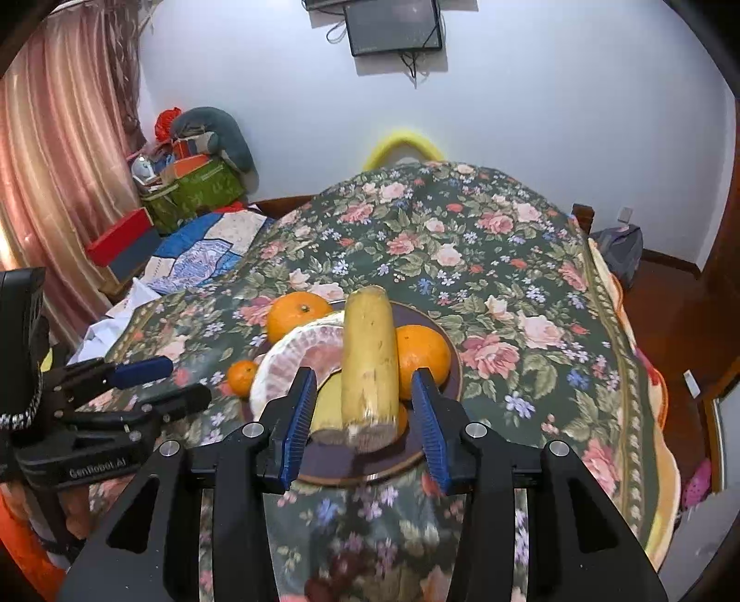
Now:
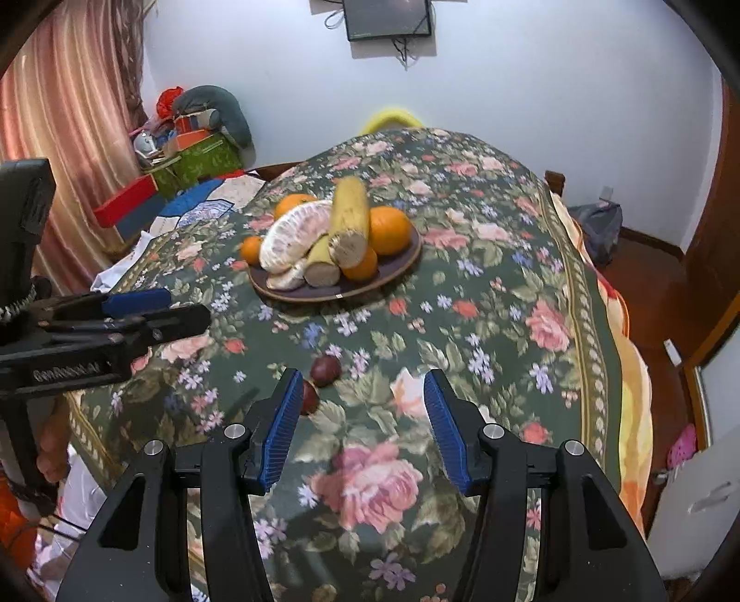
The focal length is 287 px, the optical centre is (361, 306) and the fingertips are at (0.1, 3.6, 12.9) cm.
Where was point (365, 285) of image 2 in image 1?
[393, 464]
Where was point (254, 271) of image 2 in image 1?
[247, 406]
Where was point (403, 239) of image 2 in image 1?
[441, 377]
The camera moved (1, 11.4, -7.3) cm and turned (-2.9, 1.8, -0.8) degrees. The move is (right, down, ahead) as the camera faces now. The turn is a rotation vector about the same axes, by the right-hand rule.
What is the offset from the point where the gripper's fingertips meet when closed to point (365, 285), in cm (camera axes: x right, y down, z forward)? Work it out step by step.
Same point in image 1: (393, 464)
Lens distortion: noticeable, but triangulation still works here
Without the rotation = (393, 464) rotated by (2.9, -1.8, 0.8) degrees = (381, 446)
Shift in y = 446 - 285 = 161 px
Pixels from centre = 446 - 306 = 140 px
Depth = (focal length · move down - pixels from centre · move ahead) / shift = (287 · 11.4 - 140 · (-7.3)) / 161 = (3271.8 - (-1022)) / 161 = 4293.8 / 161 = 26.7 cm
Right of the camera = (x - centre x) · depth / focal length = (365 - 361) · 26.7 / 287 = 0.4 cm
Down from the camera = (y - centre y) · depth / focal length = (285 - 306) · 26.7 / 287 = -2.0 cm
From the fingertips = (right, down, depth) - fingertips = (0.4, -2.0, 26.7) - (0.1, 3.6, 12.9) = (0.3, -5.6, 13.8) cm
Between the fingers? no
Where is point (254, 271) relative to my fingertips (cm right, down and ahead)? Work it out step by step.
Same point in image 1: (247, 406)
Lens distortion: too large to triangulate
Depth by eye ≈ 29.5 cm
Right of the camera ≈ -11.7 cm
Down from the camera ≈ -3.8 cm
From the fingertips = (right, down, depth) - fingertips = (-11.7, -3.8, 29.5) - (0.1, 3.6, 12.9) = (-11.8, -7.4, 16.6) cm
Between the fingers? no
